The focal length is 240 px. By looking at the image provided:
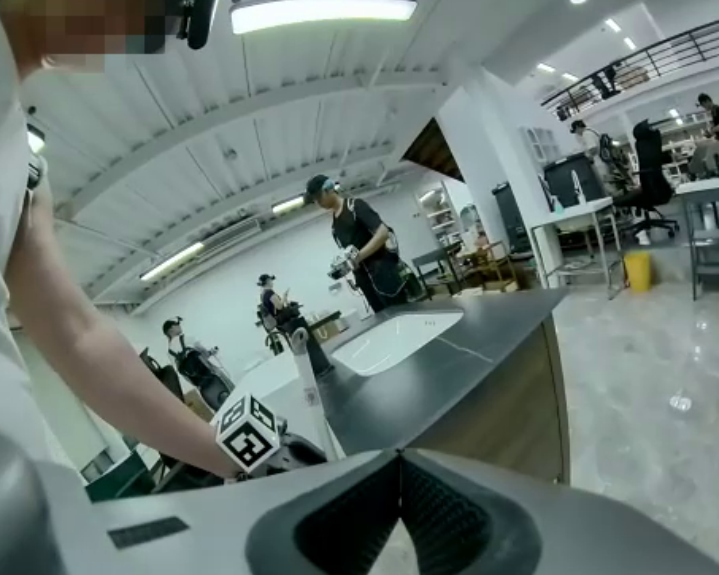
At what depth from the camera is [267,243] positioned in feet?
13.48

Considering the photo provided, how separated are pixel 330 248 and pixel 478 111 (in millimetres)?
2985

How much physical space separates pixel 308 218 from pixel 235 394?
125.76 inches

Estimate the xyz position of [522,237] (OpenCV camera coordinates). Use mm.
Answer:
(1977, -692, 2569)

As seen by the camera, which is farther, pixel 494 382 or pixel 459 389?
pixel 494 382

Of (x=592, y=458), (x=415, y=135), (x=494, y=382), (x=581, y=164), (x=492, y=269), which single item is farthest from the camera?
(x=415, y=135)

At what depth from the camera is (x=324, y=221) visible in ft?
14.18

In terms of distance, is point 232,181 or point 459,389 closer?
point 459,389

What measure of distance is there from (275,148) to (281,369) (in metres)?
2.61

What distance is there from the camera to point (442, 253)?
3.07 m

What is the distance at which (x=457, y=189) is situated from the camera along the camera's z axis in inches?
189.83

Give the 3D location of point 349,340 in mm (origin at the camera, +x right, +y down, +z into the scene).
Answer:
(-36, 186, 838)

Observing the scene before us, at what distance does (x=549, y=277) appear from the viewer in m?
2.00

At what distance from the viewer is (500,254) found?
8.182ft

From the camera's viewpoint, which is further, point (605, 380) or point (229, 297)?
point (229, 297)

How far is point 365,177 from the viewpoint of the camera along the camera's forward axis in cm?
446.8

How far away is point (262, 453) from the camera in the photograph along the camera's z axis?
0.28 meters

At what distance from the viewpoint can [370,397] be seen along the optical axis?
34.3 cm

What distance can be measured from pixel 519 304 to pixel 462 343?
6.54 inches

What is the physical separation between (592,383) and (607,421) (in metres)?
0.28

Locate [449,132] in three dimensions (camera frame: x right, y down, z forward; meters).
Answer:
(1.124, -2.139, 2.916)

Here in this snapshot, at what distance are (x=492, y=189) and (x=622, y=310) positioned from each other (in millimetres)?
2192

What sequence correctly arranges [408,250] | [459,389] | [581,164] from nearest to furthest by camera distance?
[459,389] < [581,164] < [408,250]
